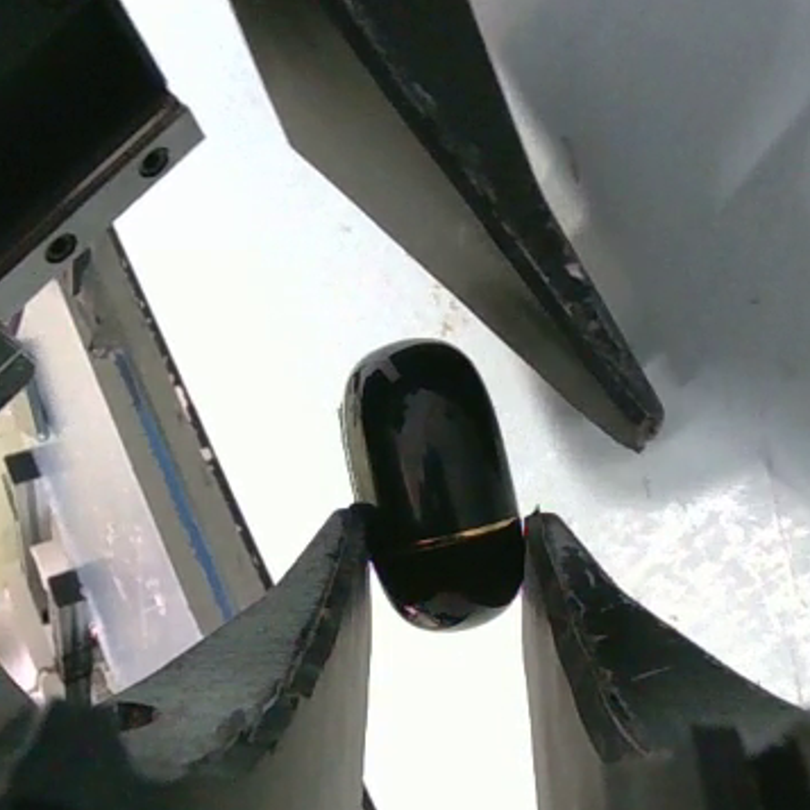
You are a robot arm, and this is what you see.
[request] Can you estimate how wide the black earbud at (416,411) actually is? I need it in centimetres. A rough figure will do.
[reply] About 2 cm, judging by the image.
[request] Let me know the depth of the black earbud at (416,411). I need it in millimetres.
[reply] It's about 137 mm away.
